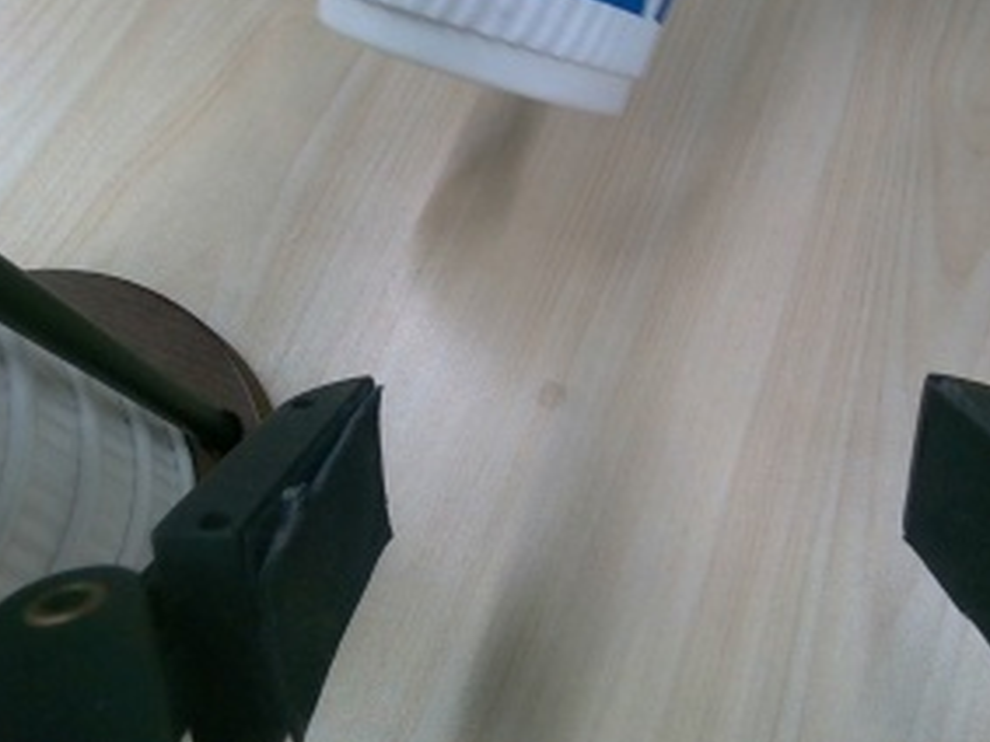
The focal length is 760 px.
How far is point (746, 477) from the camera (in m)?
0.164
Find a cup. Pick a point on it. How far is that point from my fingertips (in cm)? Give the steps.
Where the fingertips would meet: at (639, 425), depth: about 11.4 cm
Cup: at (533, 22), depth: about 11.5 cm
Forward = object depth - fingertip depth = 11.5 - 11.4 = 0.1 cm
Right of the fingertips: about -1.6 cm
Down from the fingertips: about -6.1 cm
Straight-line distance = sqrt(forward^2 + right^2 + down^2) = sqrt(0.1^2 + (-1.6)^2 + (-6.1)^2) = 6.3 cm
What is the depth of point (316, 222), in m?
0.182
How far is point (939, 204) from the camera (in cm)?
18.8
